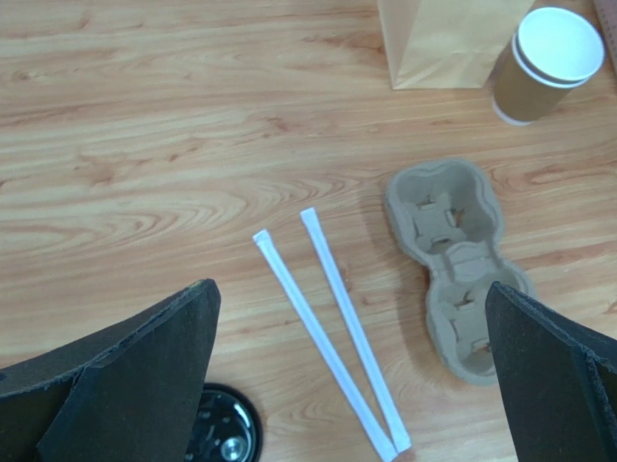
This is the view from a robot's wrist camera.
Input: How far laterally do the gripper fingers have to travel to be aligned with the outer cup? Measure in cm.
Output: Right 19.0 cm.
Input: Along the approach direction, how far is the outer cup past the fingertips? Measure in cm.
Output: Approx. 34.8 cm.
